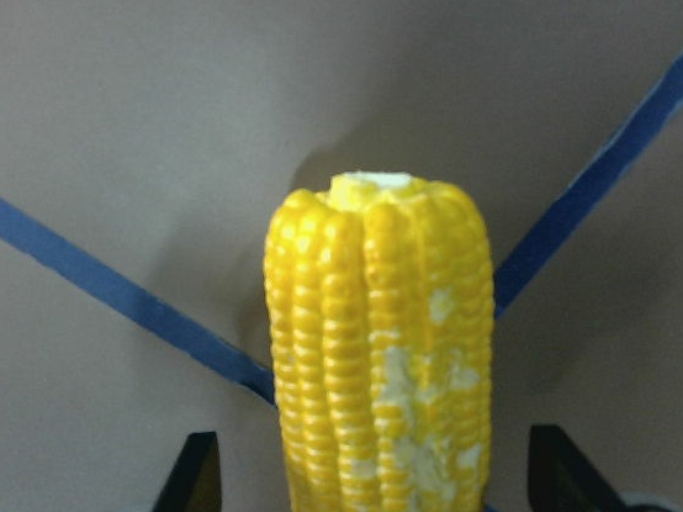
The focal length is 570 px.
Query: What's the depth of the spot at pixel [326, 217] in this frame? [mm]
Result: 116 millimeters
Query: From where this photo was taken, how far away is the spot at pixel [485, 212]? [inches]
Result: 6.2 inches
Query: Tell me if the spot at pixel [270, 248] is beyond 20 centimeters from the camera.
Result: no
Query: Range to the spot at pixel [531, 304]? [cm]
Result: 16.5 centimeters
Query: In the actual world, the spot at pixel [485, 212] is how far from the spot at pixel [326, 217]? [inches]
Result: 2.3 inches
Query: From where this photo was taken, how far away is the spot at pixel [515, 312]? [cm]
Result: 16.6 centimeters
